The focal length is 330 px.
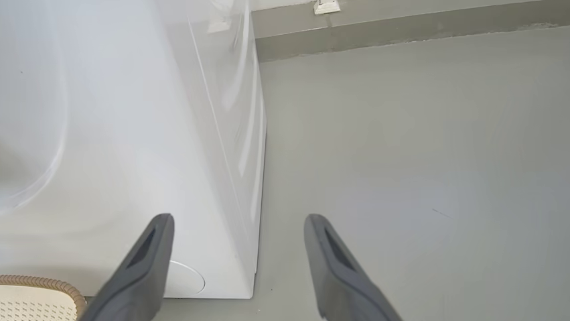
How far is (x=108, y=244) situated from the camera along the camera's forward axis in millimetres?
327

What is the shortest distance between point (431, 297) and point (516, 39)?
27.46 inches

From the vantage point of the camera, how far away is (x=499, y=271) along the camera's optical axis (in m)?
0.436

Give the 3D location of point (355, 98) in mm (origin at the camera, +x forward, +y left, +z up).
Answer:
(734, -147, 129)

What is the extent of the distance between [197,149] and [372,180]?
1.266ft

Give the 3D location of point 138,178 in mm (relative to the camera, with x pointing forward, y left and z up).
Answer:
(258, 120, -15)

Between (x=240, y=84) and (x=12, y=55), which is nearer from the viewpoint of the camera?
(x=12, y=55)

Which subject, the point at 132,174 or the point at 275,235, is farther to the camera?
the point at 275,235

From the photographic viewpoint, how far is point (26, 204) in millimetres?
279

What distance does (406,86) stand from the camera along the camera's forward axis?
0.744 m

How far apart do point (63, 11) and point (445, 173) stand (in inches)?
21.63

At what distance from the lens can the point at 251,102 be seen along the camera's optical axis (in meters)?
0.505

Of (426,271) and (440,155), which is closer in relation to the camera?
(426,271)

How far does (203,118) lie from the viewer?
0.794 ft

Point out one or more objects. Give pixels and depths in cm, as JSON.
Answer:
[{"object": "white washing machine", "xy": [122, 96], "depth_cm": 20.5}]

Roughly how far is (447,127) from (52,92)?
619mm

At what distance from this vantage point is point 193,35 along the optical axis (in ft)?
0.745

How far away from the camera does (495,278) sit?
0.430 meters
